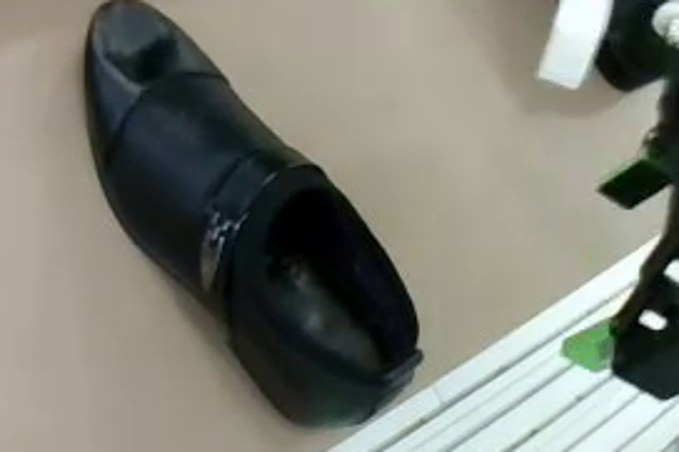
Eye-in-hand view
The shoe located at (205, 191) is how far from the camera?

Around 0.450 metres.

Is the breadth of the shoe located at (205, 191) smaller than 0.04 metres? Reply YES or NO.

NO

